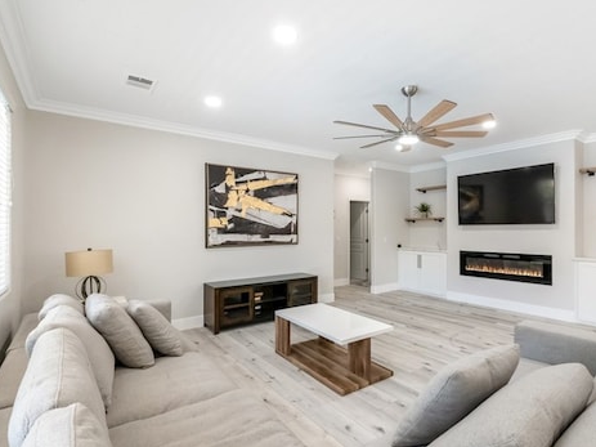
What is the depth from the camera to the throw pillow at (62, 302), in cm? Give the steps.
Edge pixels: (38, 312), (83, 307)
Actual span across the line of sight ≈ 31.0 cm
Apparent span = sqrt((83 - 38)^2 + (312 - 307)^2) = 45 px
Focal length ≈ 340 px
Depth = focal length * actual span / apparent span = 340 * 31.0 / 45 = 234.2 cm
